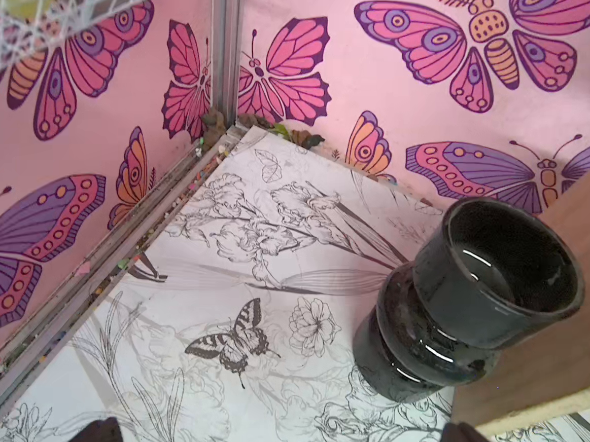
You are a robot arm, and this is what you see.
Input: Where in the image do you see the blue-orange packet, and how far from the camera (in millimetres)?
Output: Not in the image.
Input: distance left right from fingers to the black vase at (467, 297)?
Output: Right: 113 mm.
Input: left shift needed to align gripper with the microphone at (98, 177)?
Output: Microphone not visible.
